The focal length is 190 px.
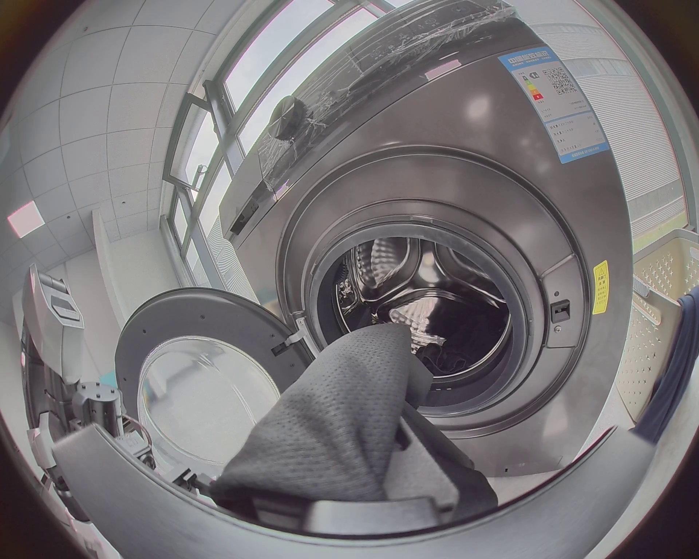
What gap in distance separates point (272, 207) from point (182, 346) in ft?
0.935

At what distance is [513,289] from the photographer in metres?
0.148

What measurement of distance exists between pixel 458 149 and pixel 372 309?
1.750ft

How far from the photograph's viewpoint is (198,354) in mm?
255

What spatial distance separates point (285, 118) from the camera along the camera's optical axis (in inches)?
7.10

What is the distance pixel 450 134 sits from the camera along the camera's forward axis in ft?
0.419

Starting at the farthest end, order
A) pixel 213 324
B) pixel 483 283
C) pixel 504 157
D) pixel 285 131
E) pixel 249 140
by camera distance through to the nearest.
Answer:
pixel 249 140 > pixel 483 283 > pixel 213 324 > pixel 285 131 > pixel 504 157

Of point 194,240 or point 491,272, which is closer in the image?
point 491,272

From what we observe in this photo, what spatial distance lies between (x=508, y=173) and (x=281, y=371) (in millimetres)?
410

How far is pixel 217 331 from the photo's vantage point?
0.276 m

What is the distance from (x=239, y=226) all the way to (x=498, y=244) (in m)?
0.404

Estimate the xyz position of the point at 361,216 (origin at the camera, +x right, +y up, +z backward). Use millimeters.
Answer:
(12, 71, -212)

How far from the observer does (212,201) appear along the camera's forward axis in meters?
1.805

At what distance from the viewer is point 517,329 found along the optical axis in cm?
15.7

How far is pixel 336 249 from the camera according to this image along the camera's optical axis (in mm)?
238

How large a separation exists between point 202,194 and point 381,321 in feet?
8.390

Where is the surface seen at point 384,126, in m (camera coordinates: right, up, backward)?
(0.032, 0.146, -0.151)

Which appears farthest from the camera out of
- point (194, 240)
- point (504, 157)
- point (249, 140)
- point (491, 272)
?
point (194, 240)

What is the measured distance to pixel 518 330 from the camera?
0.157m

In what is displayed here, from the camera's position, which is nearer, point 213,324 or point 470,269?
point 213,324

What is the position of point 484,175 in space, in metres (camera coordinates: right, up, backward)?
(0.115, 0.090, -0.131)

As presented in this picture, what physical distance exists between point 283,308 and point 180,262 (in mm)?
3929
